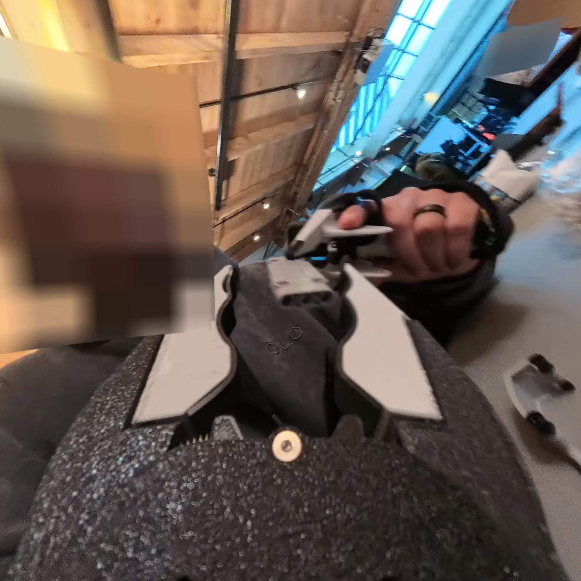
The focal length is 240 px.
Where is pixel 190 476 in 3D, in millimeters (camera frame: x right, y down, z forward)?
(-19, 36, 47)

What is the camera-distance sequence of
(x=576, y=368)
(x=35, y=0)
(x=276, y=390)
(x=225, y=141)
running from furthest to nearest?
(x=225, y=141) → (x=35, y=0) → (x=276, y=390) → (x=576, y=368)

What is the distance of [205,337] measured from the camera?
0.084 meters

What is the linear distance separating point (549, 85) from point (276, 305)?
3198mm

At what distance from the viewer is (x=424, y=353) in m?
0.078

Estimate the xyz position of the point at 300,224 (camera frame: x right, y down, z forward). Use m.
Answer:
(0.012, -0.082, 0.299)

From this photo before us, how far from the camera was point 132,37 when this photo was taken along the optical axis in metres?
2.075

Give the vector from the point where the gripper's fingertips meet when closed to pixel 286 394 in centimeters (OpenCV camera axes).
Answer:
(-0.4, 15.3, 17.1)

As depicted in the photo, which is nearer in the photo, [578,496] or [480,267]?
[578,496]

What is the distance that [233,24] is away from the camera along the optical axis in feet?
7.291

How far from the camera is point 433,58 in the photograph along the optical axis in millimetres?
4629

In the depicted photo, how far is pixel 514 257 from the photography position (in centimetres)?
29.0

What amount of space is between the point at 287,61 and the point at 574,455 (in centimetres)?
486.5

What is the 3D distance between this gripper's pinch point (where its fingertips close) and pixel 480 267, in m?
0.200

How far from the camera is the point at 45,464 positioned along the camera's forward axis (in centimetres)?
23.6

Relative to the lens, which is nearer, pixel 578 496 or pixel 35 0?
pixel 578 496

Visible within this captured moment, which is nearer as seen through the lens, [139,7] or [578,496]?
[578,496]

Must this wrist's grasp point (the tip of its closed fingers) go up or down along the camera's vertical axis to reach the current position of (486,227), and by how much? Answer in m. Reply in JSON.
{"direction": "up", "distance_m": 0.033}

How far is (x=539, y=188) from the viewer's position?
37.3 centimetres

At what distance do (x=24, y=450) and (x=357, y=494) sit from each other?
35.0 centimetres

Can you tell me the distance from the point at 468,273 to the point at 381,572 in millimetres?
258

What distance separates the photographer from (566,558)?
96 mm

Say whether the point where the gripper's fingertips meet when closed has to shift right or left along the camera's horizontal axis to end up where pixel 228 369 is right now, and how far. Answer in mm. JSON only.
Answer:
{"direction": "left", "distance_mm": 18}

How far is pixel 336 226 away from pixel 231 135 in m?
4.393

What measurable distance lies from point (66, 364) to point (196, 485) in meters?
0.361

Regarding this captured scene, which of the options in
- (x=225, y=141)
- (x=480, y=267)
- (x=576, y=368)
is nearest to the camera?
(x=576, y=368)

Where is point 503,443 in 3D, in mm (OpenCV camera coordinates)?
(48, 35, 55)
